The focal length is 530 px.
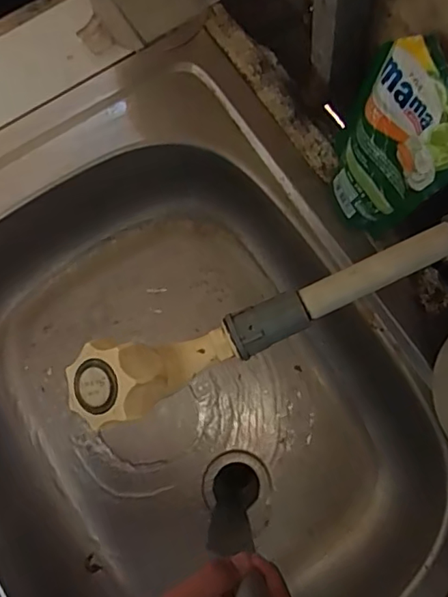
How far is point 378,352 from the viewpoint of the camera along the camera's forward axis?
56.0 centimetres

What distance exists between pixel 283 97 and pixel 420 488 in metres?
0.408

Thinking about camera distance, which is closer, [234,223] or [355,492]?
[355,492]

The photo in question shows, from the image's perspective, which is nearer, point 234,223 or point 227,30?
point 227,30

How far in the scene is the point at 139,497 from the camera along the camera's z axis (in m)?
0.550

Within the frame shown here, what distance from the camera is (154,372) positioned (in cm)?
30.2

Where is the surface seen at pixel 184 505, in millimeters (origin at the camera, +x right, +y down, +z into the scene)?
(-40, 208, 542)

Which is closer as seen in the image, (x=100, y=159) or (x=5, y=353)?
(x=100, y=159)

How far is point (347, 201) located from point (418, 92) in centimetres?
12.5

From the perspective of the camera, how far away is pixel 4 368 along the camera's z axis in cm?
57.7

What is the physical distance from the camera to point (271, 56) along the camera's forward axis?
532 mm

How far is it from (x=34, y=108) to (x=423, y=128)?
375 mm

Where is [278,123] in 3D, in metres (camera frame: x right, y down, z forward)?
(0.055, -0.174, 0.517)

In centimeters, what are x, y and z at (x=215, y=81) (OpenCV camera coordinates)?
(-0.9, -22.2, 53.2)

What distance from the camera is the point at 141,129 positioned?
0.525 metres

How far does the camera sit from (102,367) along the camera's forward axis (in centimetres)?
29.3

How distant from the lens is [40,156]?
51.6cm

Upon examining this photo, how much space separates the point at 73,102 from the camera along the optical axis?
52.8 centimetres

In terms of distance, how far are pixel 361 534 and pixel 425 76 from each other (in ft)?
1.354

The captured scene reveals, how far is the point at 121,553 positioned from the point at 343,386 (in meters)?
0.278

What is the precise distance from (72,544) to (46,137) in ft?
1.321
